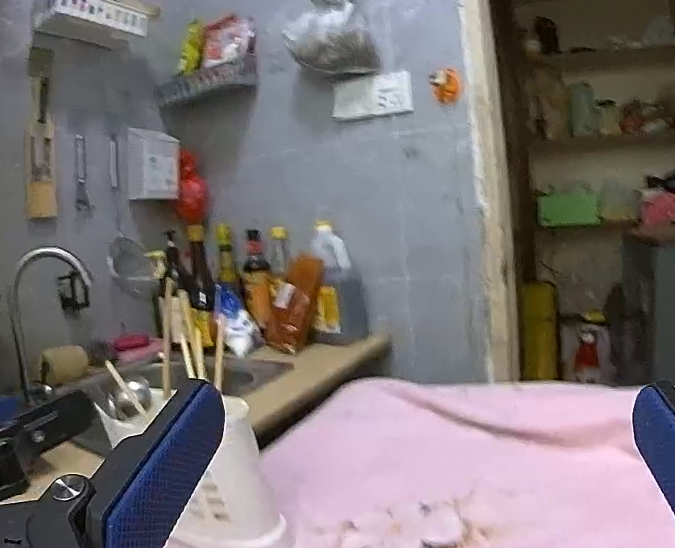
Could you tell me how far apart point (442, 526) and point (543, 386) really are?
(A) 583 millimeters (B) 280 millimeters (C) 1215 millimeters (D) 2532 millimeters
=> B
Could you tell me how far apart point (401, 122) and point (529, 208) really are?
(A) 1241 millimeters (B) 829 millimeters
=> A
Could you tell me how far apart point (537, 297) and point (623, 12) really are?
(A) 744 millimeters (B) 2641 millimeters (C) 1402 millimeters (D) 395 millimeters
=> C
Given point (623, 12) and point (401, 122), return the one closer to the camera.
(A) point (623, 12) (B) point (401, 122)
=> B
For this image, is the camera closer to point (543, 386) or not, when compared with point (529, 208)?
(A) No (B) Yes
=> B
